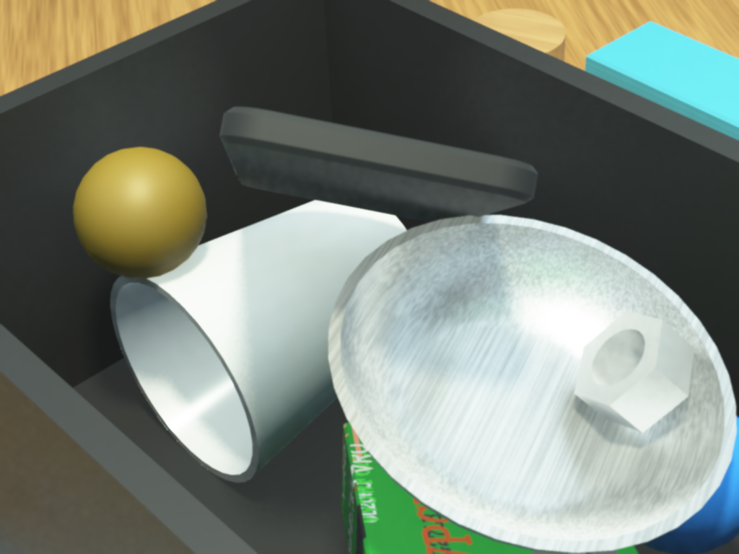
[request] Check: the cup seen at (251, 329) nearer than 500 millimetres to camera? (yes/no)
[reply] yes
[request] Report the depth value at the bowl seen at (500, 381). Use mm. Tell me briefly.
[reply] The z-distance from the camera to the bowl seen at (500, 381) is 348 millimetres.
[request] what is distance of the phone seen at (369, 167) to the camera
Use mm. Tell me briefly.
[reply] In this image, the depth of the phone seen at (369, 167) is roughly 281 millimetres.
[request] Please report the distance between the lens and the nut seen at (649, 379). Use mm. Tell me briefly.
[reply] The nut seen at (649, 379) sits 325 millimetres from the camera.
